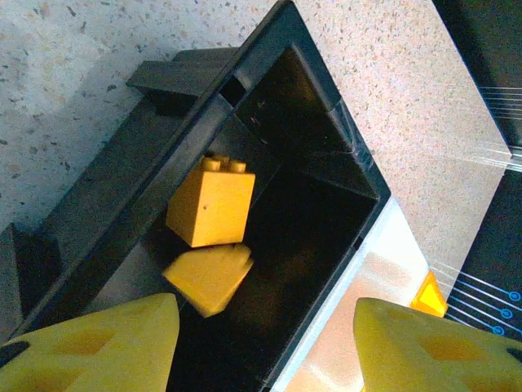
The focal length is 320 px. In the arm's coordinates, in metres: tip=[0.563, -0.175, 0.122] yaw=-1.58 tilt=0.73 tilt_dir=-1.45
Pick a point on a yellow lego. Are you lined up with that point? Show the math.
Yellow lego: pixel (209, 273)
Where the gripper would land, going straight down: (135, 205)
Gap right in the picture ~ 0.018 m
Gap up in the picture ~ -0.030 m
Picture right, in the arm's axes = (cos(yaw), sin(yaw)) = (cos(-1.58), sin(-1.58)) = (-0.009, -1.000)
Picture up, in the arm's axes = (-sin(yaw), cos(yaw)) = (1.000, -0.009)
Move = gap right * picture right + gap up * picture up = 0.018 * (-0.009, -1.000) + (-0.030) * (1.000, -0.009) = (-0.030, -0.018) m
New position = tip + move = (0.563, -0.175) + (-0.030, -0.018) = (0.533, -0.193) m
Distance to move = sqrt((-0.030)**2 + (-0.018)**2) = 0.035 m
Lined up (within 0.02 m)? 0.035 >= 0.02, so no
